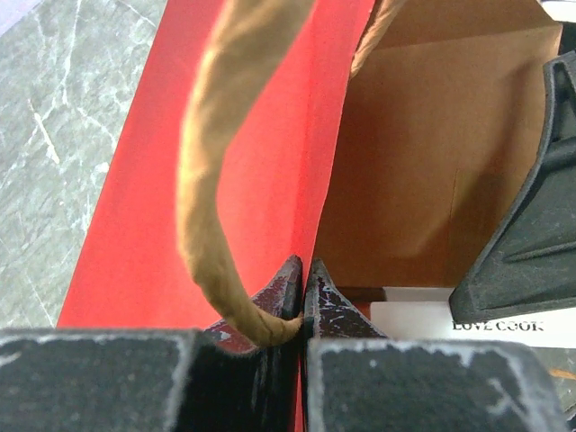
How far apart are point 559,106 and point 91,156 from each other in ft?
1.470

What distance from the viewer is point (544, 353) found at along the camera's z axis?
27.5cm

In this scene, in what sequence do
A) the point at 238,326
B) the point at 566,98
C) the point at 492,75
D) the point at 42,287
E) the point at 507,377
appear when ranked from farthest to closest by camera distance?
the point at 42,287
the point at 492,75
the point at 566,98
the point at 238,326
the point at 507,377

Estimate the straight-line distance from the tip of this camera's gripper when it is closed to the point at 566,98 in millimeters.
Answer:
130

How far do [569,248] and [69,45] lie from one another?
22.27 inches

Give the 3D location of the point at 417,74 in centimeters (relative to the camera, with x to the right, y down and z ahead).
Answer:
(8.5, -9.3, 24.8)

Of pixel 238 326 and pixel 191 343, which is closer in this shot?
pixel 191 343

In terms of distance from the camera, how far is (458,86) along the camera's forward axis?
23.6 centimetres

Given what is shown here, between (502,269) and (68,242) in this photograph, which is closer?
(502,269)

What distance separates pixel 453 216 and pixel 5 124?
1.753ft

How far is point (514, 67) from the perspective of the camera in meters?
0.213

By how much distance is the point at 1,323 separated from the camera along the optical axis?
0.443 metres

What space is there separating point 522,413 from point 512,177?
0.231 m

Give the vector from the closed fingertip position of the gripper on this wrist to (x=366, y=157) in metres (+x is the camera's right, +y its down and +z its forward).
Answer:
(0.048, -0.058, 0.116)

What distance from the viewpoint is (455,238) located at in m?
0.238

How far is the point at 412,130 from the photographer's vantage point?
0.833ft

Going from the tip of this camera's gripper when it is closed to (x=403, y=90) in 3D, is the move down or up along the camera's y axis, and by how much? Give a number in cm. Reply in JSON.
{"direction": "up", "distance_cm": 10.2}

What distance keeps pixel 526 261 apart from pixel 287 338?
0.432ft

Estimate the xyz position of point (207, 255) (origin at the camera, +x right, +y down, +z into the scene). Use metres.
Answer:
(-0.013, 0.007, 0.067)

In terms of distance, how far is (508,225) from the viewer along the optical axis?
0.166 metres

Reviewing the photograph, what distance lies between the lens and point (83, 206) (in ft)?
1.450

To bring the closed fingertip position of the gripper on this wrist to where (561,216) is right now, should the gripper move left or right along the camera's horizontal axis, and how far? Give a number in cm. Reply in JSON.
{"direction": "right", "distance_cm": 10.8}

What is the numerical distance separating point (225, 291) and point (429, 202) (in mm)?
208

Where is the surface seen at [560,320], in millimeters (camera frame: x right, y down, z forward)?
(119, 46, 159)

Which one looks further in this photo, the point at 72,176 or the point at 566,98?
the point at 72,176

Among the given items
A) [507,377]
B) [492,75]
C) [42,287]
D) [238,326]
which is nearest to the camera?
[507,377]

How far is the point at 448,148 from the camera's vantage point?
0.800 ft
